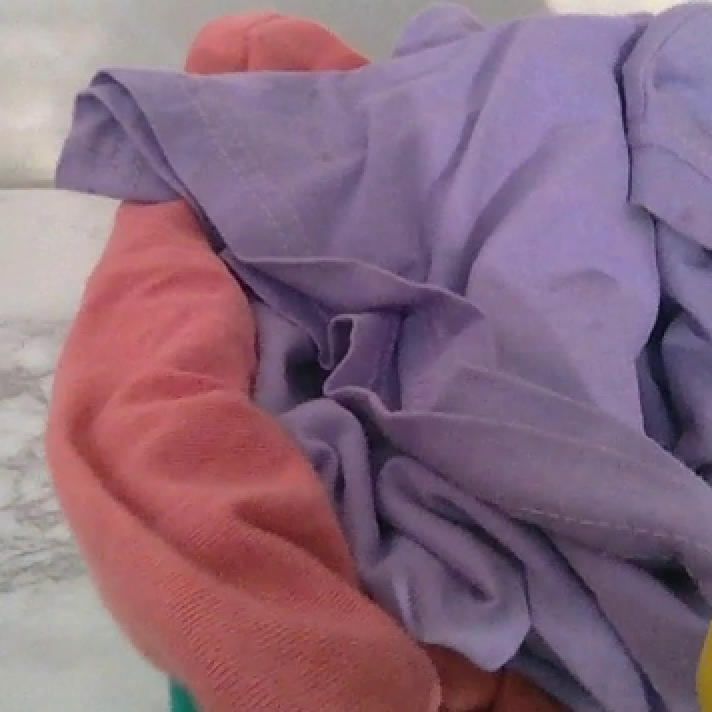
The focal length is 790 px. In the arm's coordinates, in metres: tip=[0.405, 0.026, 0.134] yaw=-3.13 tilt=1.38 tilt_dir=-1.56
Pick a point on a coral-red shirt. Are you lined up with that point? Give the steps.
Coral-red shirt: pixel (201, 541)
Where the gripper would land if it went straight down: (313, 700)
Gap right in the picture ≈ -0.017 m
Gap up in the picture ≈ 0.022 m
Picture right, in the arm's axes = (cos(yaw), sin(yaw)) = (cos(-3.13), sin(-3.13)) = (-1.000, -0.012)
Picture up, in the arm's axes = (-sin(yaw), cos(yaw)) = (0.012, -1.000)
Move = gap right × picture right + gap up × picture up = -0.017 × (-1.000, -0.012) + 0.022 × (0.012, -1.000) = (0.017, -0.022) m
Target = tip + move = (0.405, 0.026) + (0.017, -0.022) = (0.422, 0.004) m
Length of the move = √(0.017² + (-0.022)²) = 0.028 m
Lined up (within 0.02 m)? 0.028 ≥ 0.02, so no
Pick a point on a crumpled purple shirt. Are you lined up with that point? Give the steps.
Crumpled purple shirt: pixel (551, 321)
Where the gripper would land if it went straight down: (313, 700)
Gap right in the picture ≈ 0.054 m
Gap up in the picture ≈ 0.098 m
Picture right, in the arm's axes = (cos(yaw), sin(yaw)) = (cos(-3.13), sin(-3.13)) = (-1.000, -0.012)
Picture up, in the arm's axes = (-sin(yaw), cos(yaw)) = (0.012, -1.000)
Move = gap right × picture right + gap up × picture up = 0.054 × (-1.000, -0.012) + 0.098 × (0.012, -1.000) = (-0.053, -0.099) m
Target = tip + move = (0.405, 0.026) + (-0.053, -0.099) = (0.352, -0.073) m
Length of the move = √((-0.053)² + (-0.099)²) = 0.112 m
Lined up (within 0.02 m)? 0.112 ≥ 0.02, so no
